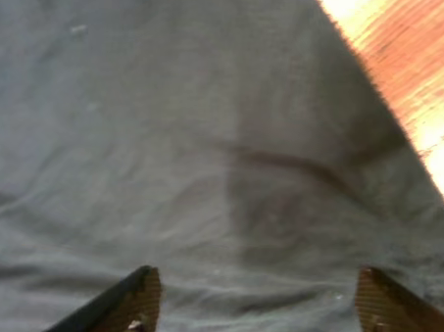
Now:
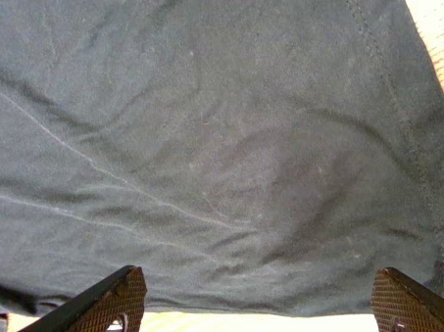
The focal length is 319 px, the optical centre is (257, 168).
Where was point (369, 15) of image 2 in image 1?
[291, 37]
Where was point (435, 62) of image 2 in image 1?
[380, 83]
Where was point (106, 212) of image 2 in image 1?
[49, 285]
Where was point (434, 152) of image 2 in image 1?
[396, 183]
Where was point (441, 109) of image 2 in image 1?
[393, 134]
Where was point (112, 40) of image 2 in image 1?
[0, 100]
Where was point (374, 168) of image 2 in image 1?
[332, 208]
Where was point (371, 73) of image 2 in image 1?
[308, 104]
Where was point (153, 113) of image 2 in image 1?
[71, 175]
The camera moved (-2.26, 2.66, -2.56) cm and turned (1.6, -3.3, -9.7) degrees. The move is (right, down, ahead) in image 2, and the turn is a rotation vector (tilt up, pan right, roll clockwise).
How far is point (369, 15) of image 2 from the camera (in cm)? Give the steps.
In image 1: (291, 37)
Lens distortion: small
With the camera's turn undone = (291, 37) rotated by (-1.6, 3.3, 9.7) degrees = (330, 55)
Parallax in y = 55 − 15 = 40 px
Pixels from centre = 55 − 168 = -113 px
Depth = (focal length × move down − pixels from centre × move ahead) ÷ parallax = (319 × 2.66 − (-113) × (-2.56)) ÷ 40 = (848.54 − 289.28) ÷ 40 = 559.26 ÷ 40 = 14.0 cm
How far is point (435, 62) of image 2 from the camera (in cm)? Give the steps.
In image 1: (380, 83)
Lens distortion: small
With the camera's turn undone = (380, 83) rotated by (-1.6, 3.3, 9.7) degrees = (413, 114)
Parallax in y = 114 − 62 = 52 px
Pixels from centre = 114 − 168 = -54 px
Depth = (focal length × move down − pixels from centre × move ahead) ÷ parallax = (319 × 2.66 − (-54) × (-2.56)) ÷ 52 = (848.54 − 138.24) ÷ 52 = 710.3 ÷ 52 = 13.7 cm
